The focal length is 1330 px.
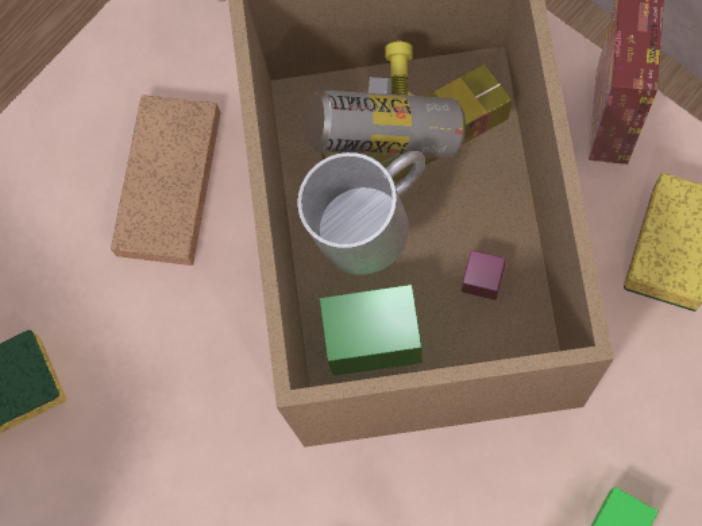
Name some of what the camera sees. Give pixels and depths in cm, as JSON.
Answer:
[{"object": "box", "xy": [627, 73], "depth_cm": 111.4}, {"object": "bolt", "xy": [398, 65], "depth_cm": 122.2}]

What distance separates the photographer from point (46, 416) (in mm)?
1251

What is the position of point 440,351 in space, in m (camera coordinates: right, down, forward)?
(0.084, 0.083, 1.242)

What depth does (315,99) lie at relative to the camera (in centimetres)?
113.9

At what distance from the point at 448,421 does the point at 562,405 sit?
0.103 meters

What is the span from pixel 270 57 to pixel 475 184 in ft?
0.763

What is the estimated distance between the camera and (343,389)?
1018mm

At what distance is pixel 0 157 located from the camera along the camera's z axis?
1.326 metres

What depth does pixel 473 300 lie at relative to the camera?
1.253m

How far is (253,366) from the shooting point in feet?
4.108

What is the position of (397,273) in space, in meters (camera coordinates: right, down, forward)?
(0.044, 0.010, 1.265)

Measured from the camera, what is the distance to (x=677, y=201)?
1.228 metres

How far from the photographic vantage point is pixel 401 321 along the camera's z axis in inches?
46.50
